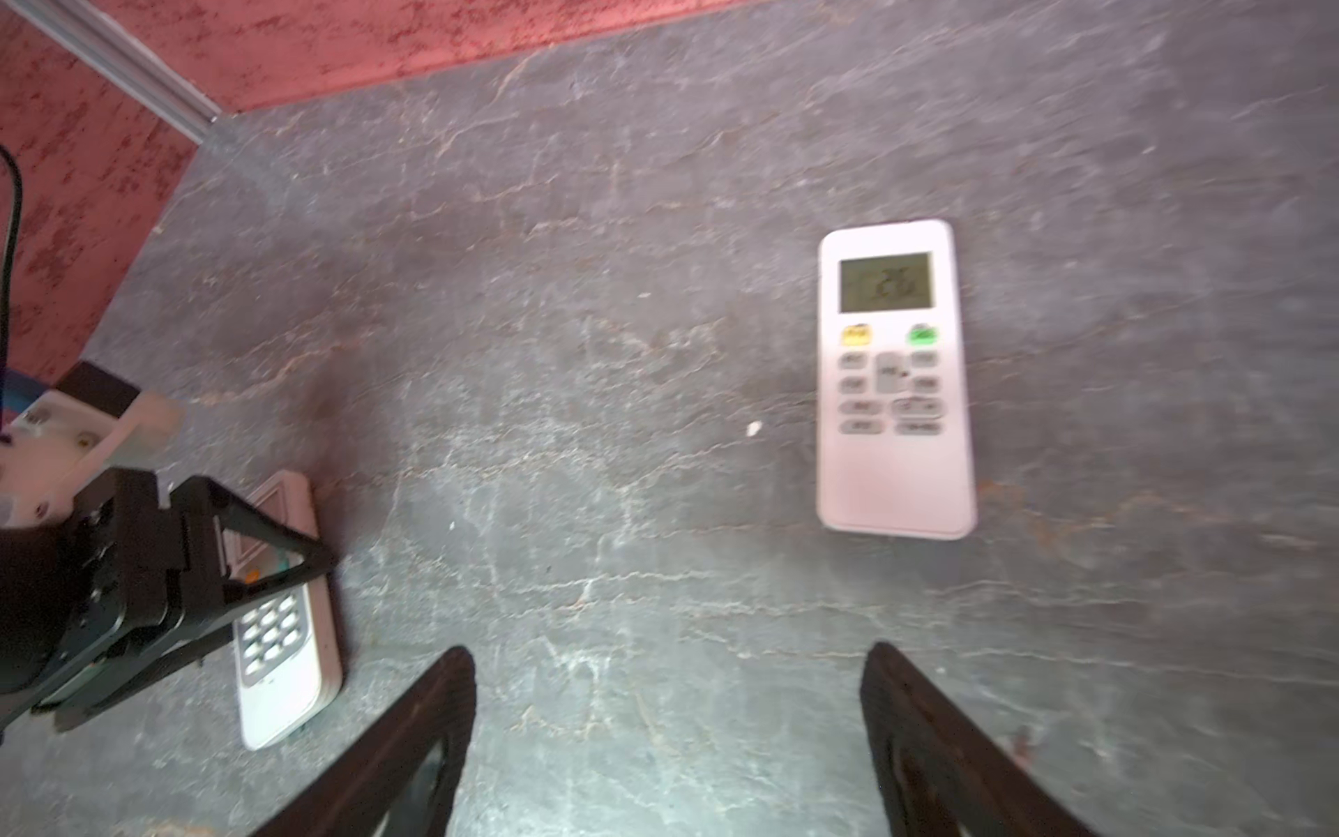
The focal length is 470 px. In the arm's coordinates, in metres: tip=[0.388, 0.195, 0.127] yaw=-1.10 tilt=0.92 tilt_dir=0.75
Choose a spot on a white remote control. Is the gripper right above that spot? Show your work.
White remote control: at (895, 431)
Spot straight below the gripper: (752, 646)
Error right in the picture ≈ 0.065 m
Error up in the picture ≈ 0.073 m
Picture right, in the arm's axes = (cos(yaw), sin(yaw)) = (cos(-1.10), sin(-1.10)) = (0.454, -0.891)
Picture up, in the arm's axes = (-sin(yaw), cos(yaw)) = (0.891, 0.454)
Move = error right × picture right + error up × picture up = 0.065 × (0.454, -0.891) + 0.073 × (0.891, 0.454) = (0.095, -0.025) m
New position = tip + move = (0.388, 0.195) + (0.095, -0.025) = (0.483, 0.170) m
Length of the move = √(0.095² + (-0.025)²) = 0.098 m
Lined up (within 0.02 m)? 0.098 ≥ 0.02, so no
